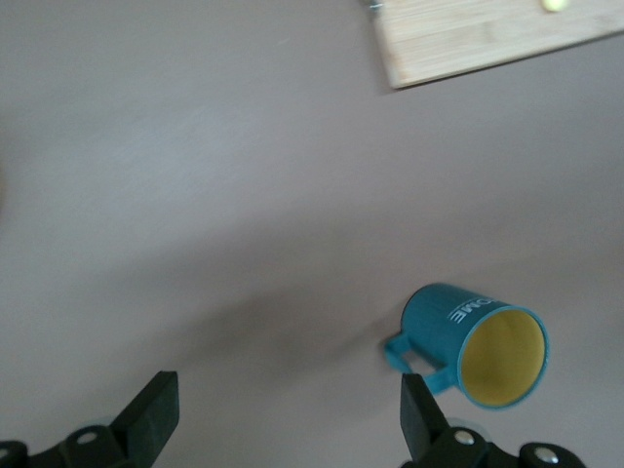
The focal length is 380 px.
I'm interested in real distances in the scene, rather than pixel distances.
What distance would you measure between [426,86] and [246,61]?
162 millimetres

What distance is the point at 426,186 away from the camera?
13.87 inches

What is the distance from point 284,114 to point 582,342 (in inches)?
16.27

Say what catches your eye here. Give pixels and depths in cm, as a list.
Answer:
- cup (468,337): 27.8 cm

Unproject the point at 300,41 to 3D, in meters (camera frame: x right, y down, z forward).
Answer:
(-0.012, -0.161, 0.308)

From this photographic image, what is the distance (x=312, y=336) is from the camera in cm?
33.9

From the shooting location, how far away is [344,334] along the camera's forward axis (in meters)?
0.35

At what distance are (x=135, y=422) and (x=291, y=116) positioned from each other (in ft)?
0.84

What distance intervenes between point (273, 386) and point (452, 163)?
10.39 inches

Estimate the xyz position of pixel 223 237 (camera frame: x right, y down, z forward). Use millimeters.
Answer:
(-75, -1, 310)

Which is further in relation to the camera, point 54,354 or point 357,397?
point 357,397

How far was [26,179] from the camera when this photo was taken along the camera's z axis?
269 millimetres

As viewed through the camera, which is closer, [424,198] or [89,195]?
[89,195]

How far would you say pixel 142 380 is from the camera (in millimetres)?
305

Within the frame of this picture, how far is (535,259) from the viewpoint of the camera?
396 mm

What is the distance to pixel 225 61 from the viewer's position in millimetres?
295

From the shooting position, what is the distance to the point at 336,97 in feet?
1.05

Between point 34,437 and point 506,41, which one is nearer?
point 34,437
